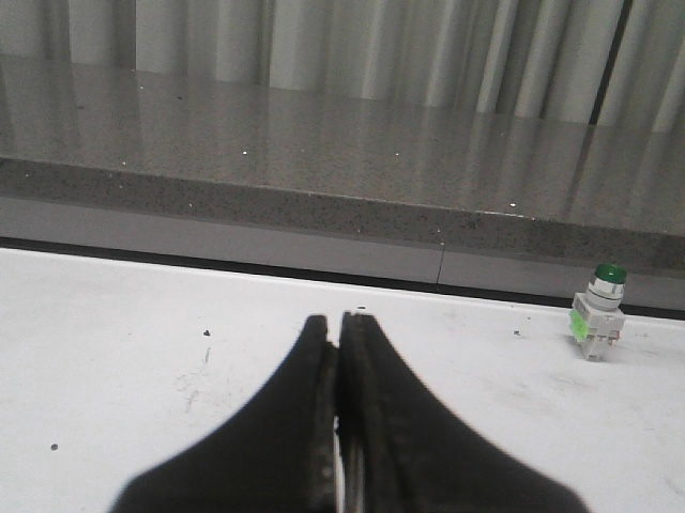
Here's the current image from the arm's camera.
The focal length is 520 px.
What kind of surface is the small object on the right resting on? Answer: A white, slightly marked flat surface
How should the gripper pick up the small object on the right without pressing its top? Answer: Grip it by the sides of its lower body and keep the fingers clear of the cap.
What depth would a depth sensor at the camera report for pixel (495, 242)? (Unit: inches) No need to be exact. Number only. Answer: 20
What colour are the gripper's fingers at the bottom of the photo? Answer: The gripper's fingers are black.
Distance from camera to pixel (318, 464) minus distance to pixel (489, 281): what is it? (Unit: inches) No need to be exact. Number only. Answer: -19
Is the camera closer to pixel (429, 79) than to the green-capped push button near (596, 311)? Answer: Nope.
